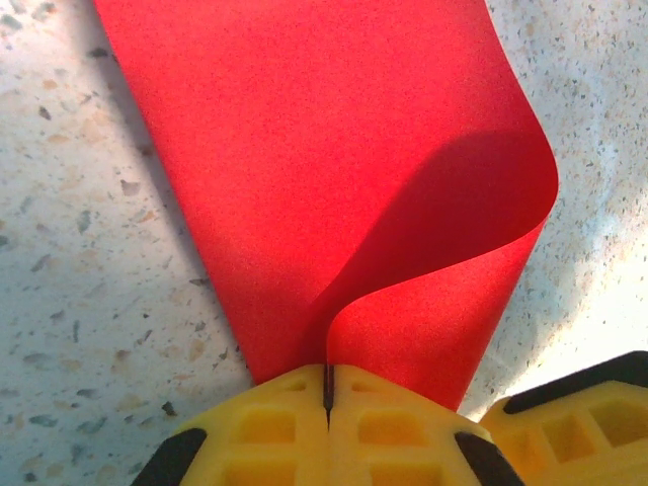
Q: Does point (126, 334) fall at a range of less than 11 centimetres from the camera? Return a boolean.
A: true
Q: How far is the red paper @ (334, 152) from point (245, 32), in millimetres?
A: 30 millimetres
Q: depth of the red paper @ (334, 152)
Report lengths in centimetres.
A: 8.8 centimetres
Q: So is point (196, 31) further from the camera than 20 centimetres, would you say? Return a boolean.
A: false
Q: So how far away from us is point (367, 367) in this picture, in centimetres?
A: 9.7 centimetres
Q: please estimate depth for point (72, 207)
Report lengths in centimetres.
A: 6.4 centimetres
